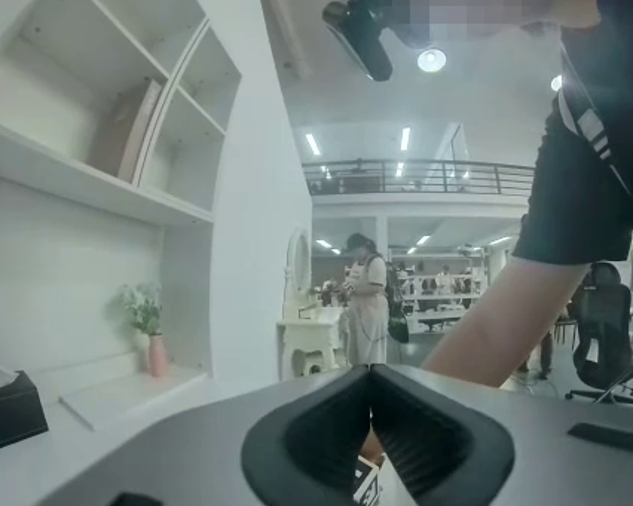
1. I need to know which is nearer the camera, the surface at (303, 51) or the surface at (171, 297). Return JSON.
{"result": "surface at (171, 297)"}
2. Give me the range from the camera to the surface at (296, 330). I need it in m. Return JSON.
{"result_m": 1.81}
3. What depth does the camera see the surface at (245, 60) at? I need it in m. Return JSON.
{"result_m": 1.21}
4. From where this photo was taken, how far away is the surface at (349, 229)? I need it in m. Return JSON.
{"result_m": 4.88}
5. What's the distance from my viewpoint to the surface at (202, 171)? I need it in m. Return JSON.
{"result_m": 0.79}
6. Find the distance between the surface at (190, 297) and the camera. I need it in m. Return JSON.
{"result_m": 0.75}
